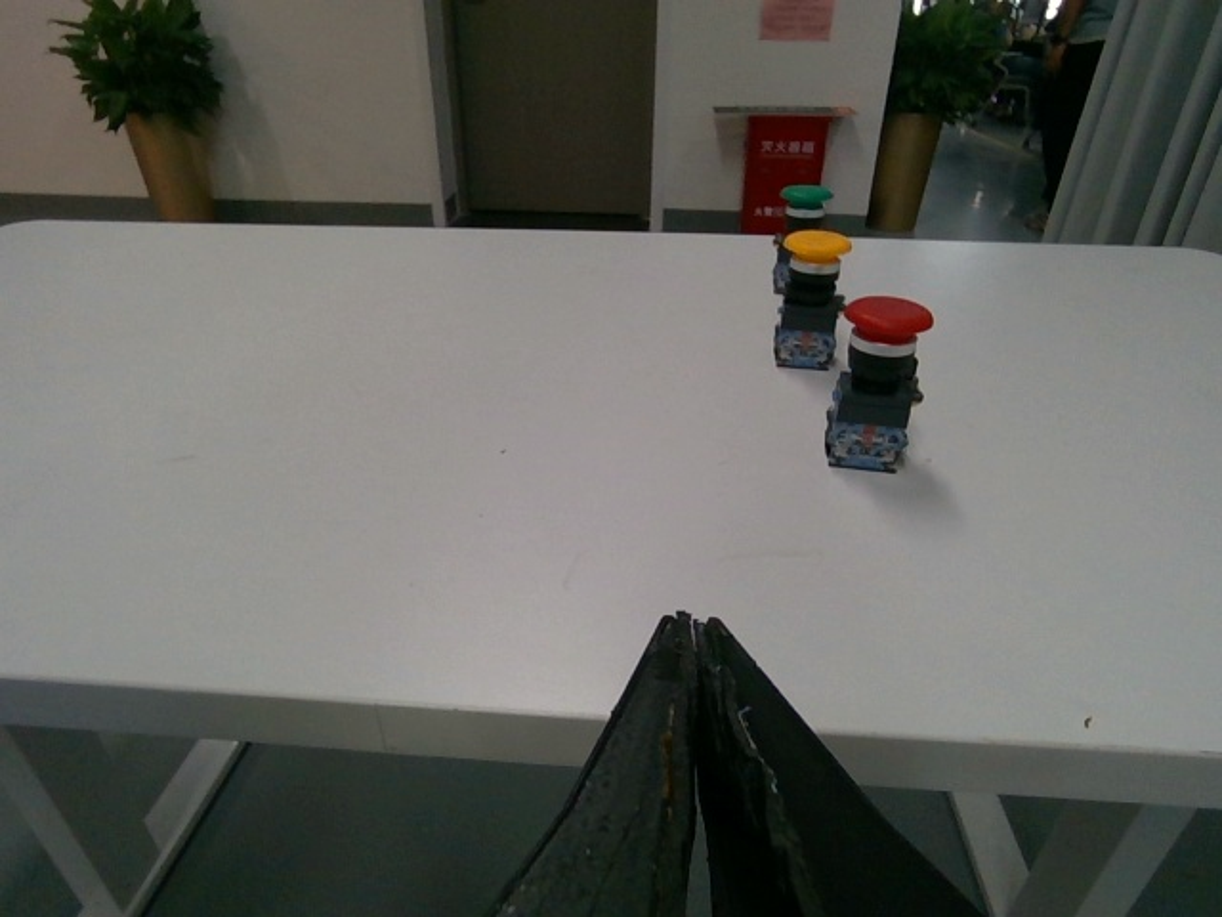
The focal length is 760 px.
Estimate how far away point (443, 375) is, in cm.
46.5
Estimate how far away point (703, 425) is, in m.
0.409
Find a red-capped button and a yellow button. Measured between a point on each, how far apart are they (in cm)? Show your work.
Red-capped button: pixel (888, 319), depth ≈ 32.7 cm
Yellow button: pixel (816, 247), depth ≈ 43.2 cm
Difference in the image plane ≈ 6.2 cm
Depth difference = 43.2 - 32.7 = 10.5 cm
Distance = √(difference in the image plane² + depth difference²) = √(6.2² + 10.5²) = 12.2 cm
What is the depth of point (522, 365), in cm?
47.8
